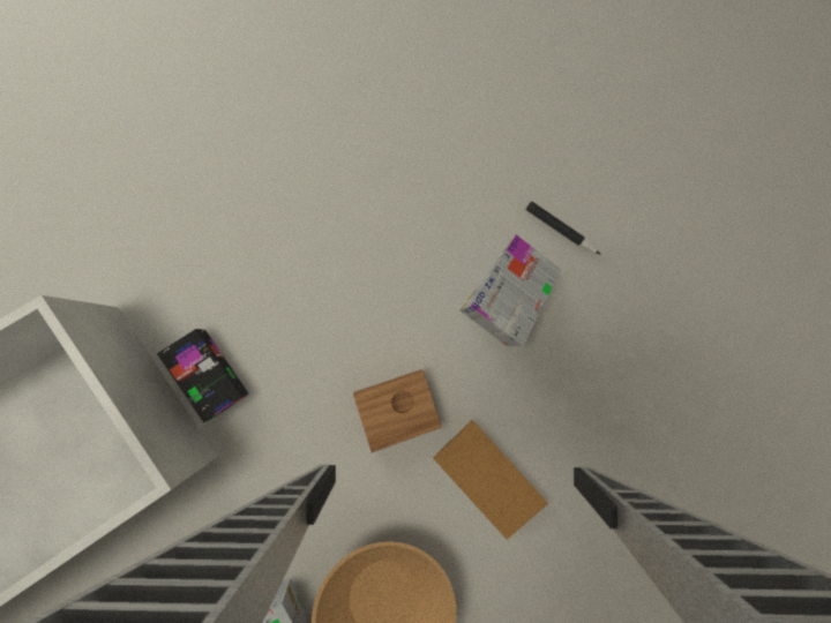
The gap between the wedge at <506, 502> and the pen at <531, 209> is 20.5cm.
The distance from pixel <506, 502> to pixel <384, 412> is 14.6cm.
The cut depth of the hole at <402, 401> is 0.8cm.
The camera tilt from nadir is 8°.
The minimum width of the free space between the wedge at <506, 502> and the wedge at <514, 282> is 7.9cm.
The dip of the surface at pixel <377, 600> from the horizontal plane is 0°.
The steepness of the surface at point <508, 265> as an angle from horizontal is 25°.
